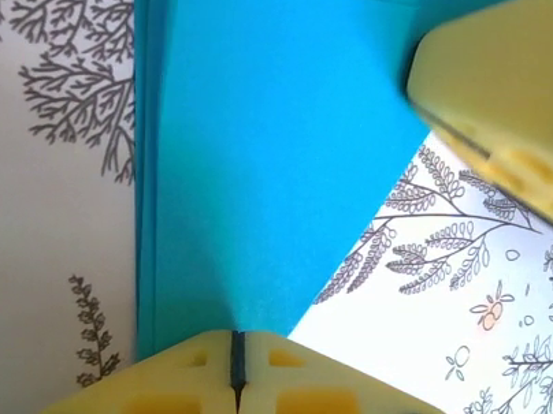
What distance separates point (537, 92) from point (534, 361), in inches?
4.1
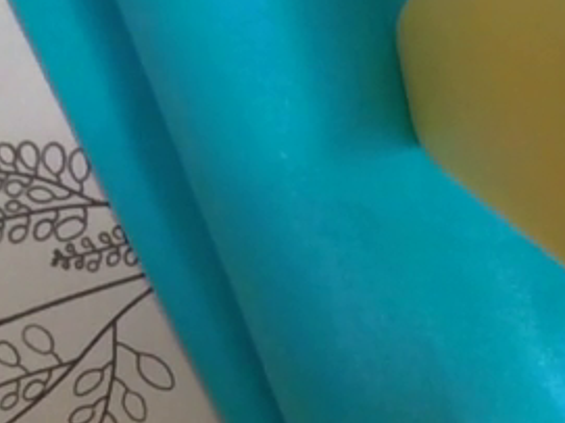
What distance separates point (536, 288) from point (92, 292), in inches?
2.0
